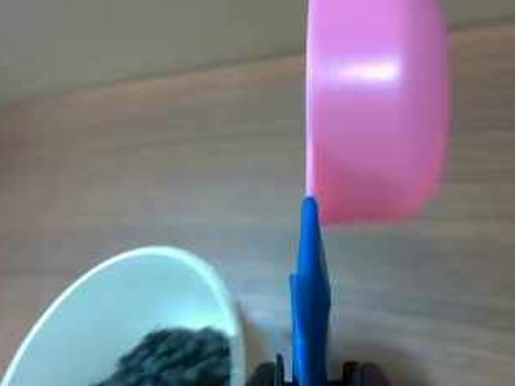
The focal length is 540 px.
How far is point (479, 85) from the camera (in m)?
0.38
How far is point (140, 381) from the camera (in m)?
0.31
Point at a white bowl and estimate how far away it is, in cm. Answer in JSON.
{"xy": [152, 290], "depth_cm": 32.3}
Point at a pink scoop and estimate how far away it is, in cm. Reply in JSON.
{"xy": [377, 50], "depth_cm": 12.9}
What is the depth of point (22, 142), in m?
0.68
